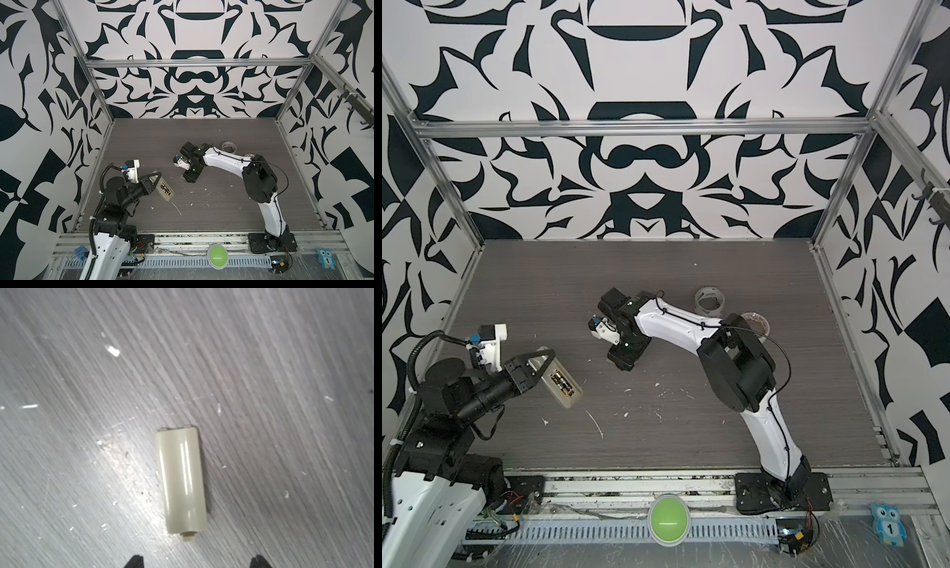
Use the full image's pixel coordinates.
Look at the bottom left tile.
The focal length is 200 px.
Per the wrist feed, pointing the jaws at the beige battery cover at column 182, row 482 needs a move up.
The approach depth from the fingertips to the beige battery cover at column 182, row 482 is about 1.4 inches.
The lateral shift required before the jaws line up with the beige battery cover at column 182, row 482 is 0.3 inches left.
